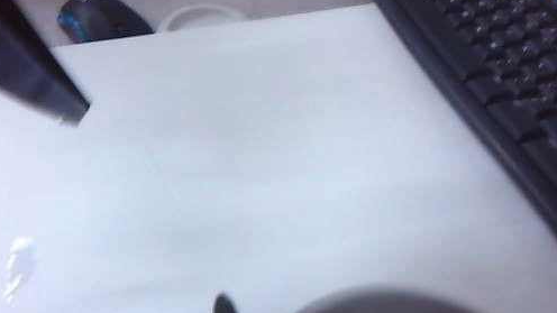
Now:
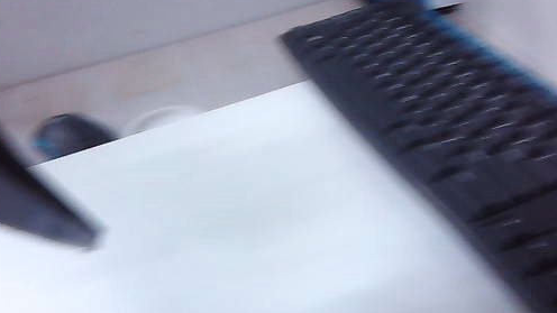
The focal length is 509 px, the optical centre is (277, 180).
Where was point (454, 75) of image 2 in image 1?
[538, 29]
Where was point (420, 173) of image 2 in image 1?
[498, 132]
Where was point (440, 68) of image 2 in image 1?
[524, 18]
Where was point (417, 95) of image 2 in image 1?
[499, 44]
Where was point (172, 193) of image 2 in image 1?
[220, 106]
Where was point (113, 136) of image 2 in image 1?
[147, 28]
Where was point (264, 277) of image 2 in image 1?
[318, 214]
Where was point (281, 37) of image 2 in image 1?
out of view
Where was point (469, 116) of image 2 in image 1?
[554, 78]
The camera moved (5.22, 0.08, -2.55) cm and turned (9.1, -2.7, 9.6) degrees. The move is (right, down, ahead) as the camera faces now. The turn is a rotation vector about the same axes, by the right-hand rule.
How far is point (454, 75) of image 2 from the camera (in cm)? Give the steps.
In image 1: (538, 29)
Lens distortion: small
Corrected for the turn = (538, 29) rotated by (-9.1, 2.7, -9.6) degrees = (536, 69)
Disparity in x = 536 - 454 = 82 px
Pixels from centre = 536 - 277 = 259 px
Depth = (focal length · move right - pixels from centre · move ahead) / disparity = (509 · 5.22 - 259 · (-2.55)) / 82 = (2656.98 - (-660.45)) / 82 = 3317.43 / 82 = 40.5 cm
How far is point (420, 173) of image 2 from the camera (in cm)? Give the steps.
In image 1: (498, 132)
Lens distortion: small
Corrected for the turn = (498, 132) rotated by (-9.1, 2.7, -9.6) degrees = (521, 174)
Disparity in x = 521 - 420 = 101 px
Pixels from centre = 521 - 277 = 244 px
Depth = (focal length · move right - pixels from centre · move ahead) / disparity = (509 · 5.22 - 244 · (-2.55)) / 101 = (2656.98 - (-622.2)) / 101 = 3279.18 / 101 = 32.5 cm
